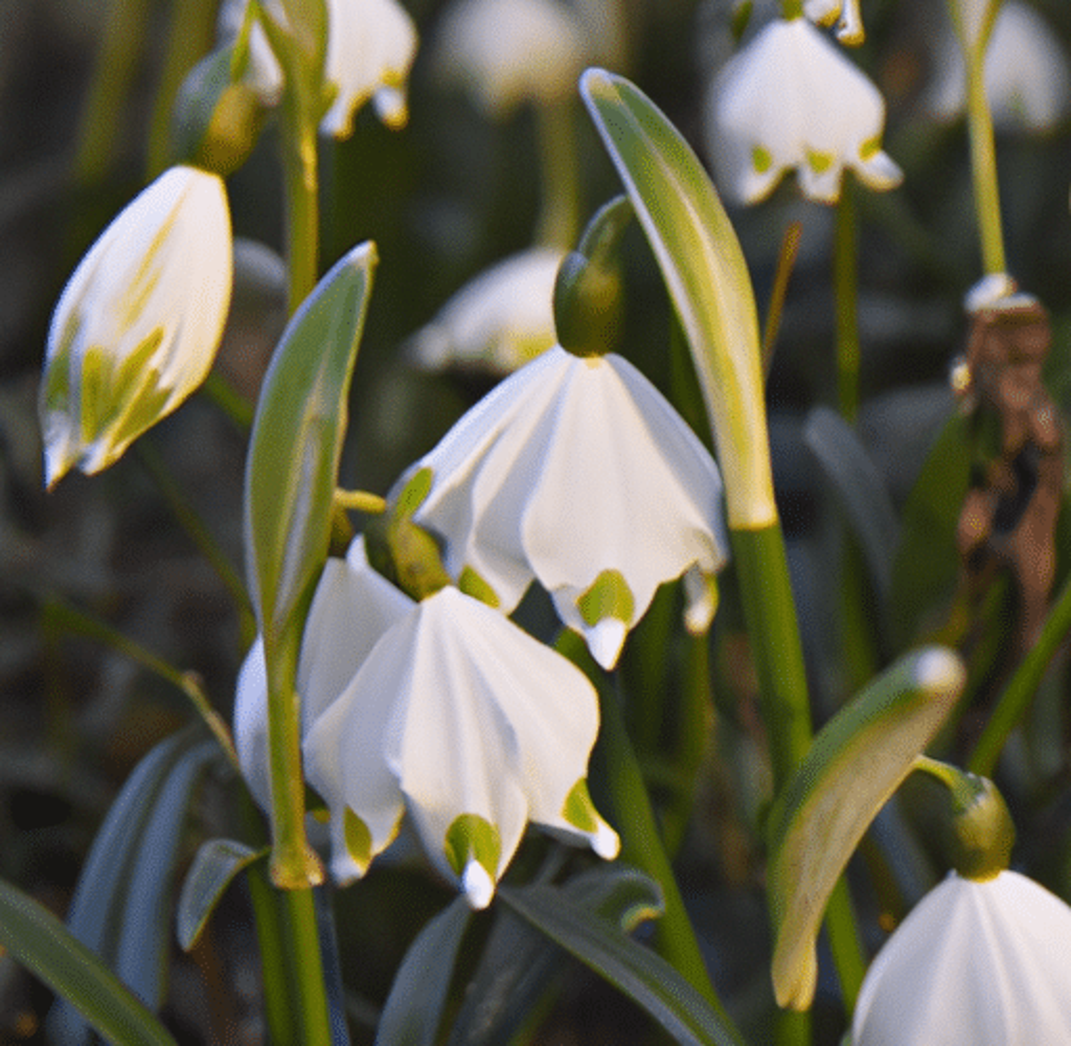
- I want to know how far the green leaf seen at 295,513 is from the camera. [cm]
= 13.4
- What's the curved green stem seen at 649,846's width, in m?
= 0.004
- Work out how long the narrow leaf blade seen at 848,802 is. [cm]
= 2.8
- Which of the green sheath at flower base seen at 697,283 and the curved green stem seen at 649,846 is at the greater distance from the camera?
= curved green stem
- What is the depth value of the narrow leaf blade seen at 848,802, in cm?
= 13.8
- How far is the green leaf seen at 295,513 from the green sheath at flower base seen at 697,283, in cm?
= 3.5
